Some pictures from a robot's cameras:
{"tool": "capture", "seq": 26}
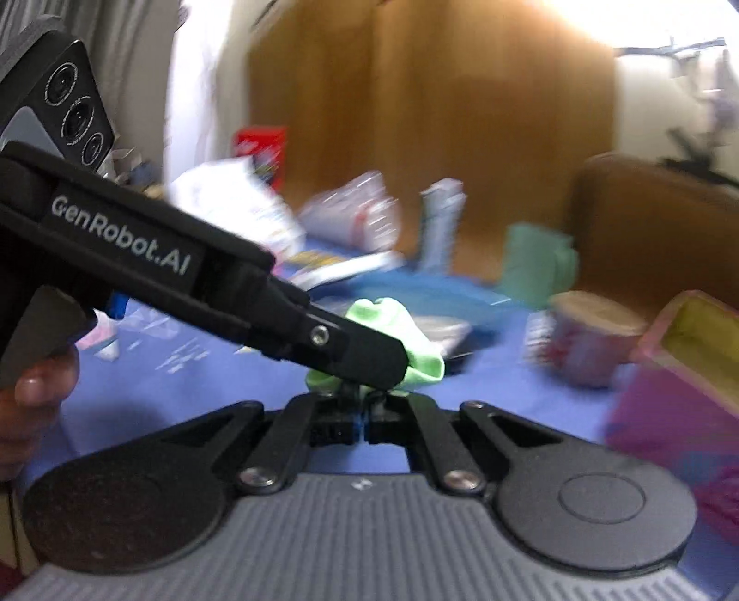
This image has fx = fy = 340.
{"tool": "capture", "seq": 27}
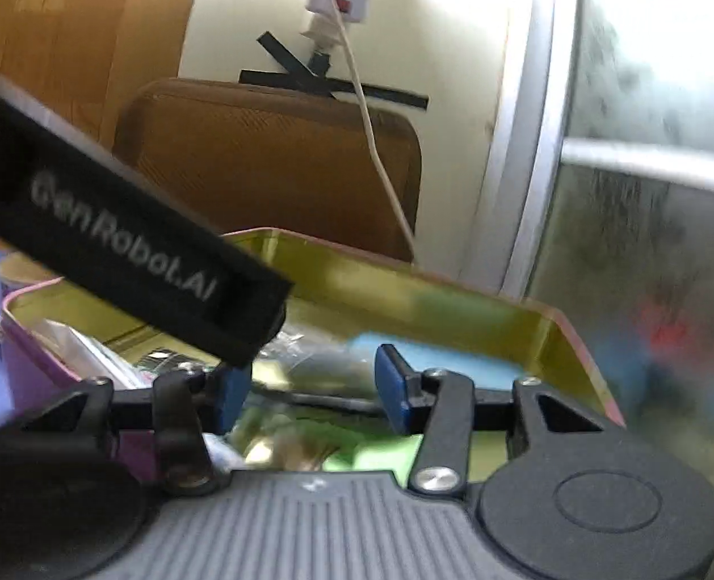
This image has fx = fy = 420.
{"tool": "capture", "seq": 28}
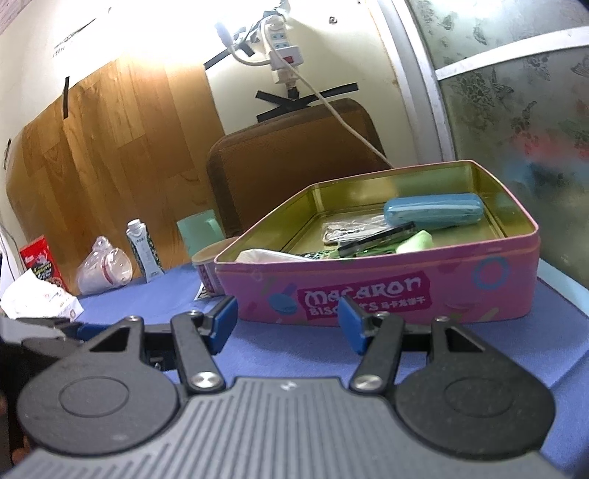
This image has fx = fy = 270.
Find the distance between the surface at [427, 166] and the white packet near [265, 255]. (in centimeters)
Around 33.4 centimetres, point to point.
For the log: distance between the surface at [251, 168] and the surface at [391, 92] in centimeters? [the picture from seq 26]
Around 28.4 centimetres.
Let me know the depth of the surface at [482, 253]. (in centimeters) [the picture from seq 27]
The surface at [482, 253] sits about 55.8 centimetres away.
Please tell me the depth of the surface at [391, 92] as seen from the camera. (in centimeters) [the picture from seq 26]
It's roughly 53.2 centimetres from the lens.
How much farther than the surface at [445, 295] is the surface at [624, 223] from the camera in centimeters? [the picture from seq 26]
I'd say 6.9 centimetres.
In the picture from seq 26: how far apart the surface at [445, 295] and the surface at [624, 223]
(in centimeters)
About 31.7 centimetres, straight-line.
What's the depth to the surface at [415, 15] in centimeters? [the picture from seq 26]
Somewhere near 44.9 centimetres.
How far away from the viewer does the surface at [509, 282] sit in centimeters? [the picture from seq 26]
Roughly 41.6 centimetres from the viewpoint.
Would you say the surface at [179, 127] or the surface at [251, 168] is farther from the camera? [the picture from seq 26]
The surface at [179, 127].
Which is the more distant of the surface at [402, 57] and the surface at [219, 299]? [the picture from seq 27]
The surface at [402, 57] is the farther one.
